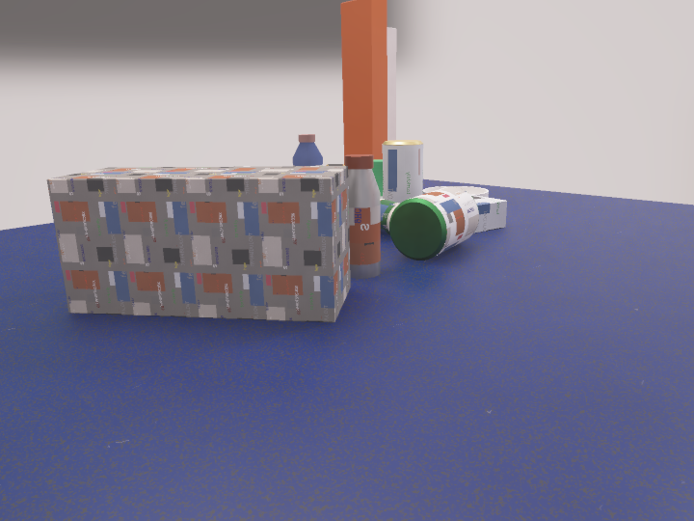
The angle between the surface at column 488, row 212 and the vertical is 0°.
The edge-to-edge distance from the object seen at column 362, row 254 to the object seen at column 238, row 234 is 3.3 cm.
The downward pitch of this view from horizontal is 15°.
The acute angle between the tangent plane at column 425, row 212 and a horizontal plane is 90°.
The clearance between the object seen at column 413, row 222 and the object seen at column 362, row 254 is 4.9 cm.
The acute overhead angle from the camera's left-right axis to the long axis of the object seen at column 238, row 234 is 8°.
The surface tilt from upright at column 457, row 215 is 21°.
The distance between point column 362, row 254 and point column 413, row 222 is 9.1 cm.
